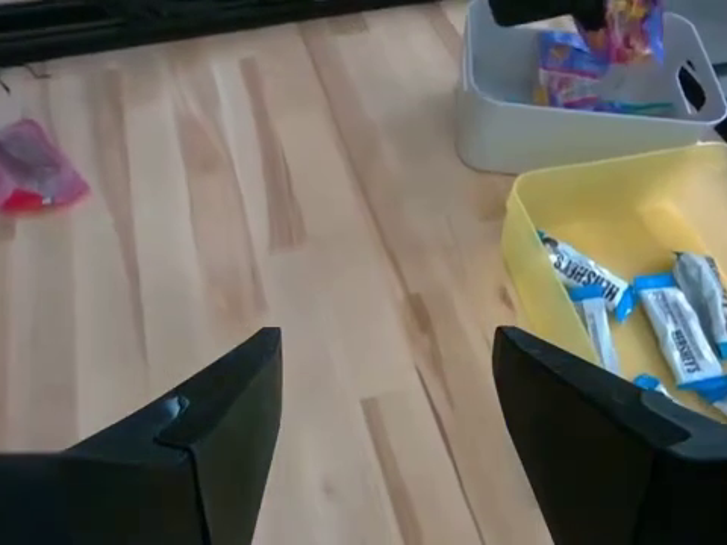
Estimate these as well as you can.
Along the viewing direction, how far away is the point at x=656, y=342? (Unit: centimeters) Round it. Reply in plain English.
From the lens, the point at x=656, y=342 is about 35cm away.
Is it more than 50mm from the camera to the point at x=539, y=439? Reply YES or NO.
YES
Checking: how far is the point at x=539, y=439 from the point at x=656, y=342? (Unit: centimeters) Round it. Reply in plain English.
Taking depth into account, the point at x=539, y=439 and the point at x=656, y=342 are 32cm apart.
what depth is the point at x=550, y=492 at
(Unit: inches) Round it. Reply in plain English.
The point at x=550, y=492 appears at a camera distance of 3in.
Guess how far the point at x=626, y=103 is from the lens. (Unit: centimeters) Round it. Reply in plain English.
The range from the camera to the point at x=626, y=103 is 46cm.
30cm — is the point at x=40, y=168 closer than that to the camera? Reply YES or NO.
NO
